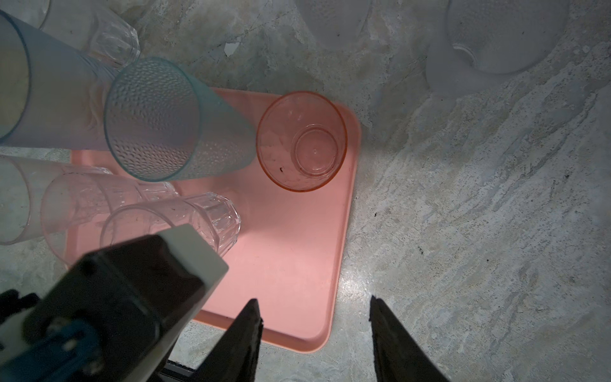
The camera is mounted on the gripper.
Work out how far the gripper fingertips are from the salmon-pink tray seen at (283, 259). Measure in cm. A rough figure will do. Write numbers in words.
Seventeen centimetres
